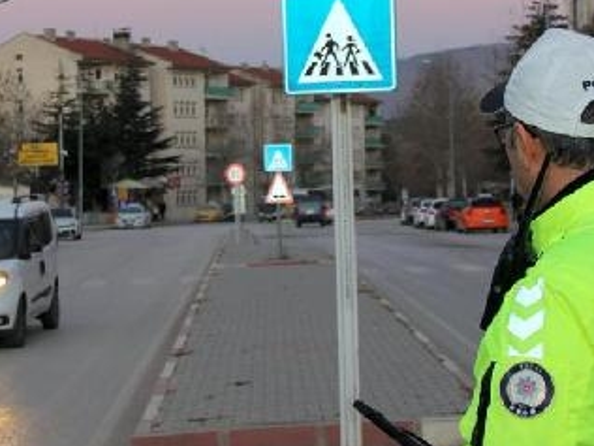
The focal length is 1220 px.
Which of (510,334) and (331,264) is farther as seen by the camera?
(331,264)

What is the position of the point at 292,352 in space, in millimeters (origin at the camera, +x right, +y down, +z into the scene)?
(-51, 1426, 13314)

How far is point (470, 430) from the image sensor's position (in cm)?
201

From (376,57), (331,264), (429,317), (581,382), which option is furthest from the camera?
(331,264)

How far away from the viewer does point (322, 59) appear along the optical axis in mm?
7443

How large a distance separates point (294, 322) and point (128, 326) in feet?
9.19

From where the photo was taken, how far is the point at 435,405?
370 inches

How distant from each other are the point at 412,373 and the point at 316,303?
27.3 ft

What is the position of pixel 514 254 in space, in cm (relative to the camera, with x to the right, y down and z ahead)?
(39, 6, 221)

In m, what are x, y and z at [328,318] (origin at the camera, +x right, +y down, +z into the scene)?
(0.44, 1.36, 17.18)

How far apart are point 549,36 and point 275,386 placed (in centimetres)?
870

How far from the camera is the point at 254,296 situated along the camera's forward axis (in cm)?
2132

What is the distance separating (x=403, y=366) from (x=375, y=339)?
2.35 meters

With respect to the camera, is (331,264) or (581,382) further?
(331,264)

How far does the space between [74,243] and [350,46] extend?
166 feet

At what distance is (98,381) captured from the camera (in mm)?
12523

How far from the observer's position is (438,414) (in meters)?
8.93

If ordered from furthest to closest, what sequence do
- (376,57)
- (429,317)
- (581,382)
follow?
(429,317)
(376,57)
(581,382)

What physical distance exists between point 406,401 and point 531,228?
7650 mm

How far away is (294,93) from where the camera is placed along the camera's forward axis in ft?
24.9

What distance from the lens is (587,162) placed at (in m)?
2.12

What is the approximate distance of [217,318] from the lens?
57.3 ft

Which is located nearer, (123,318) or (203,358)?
(203,358)
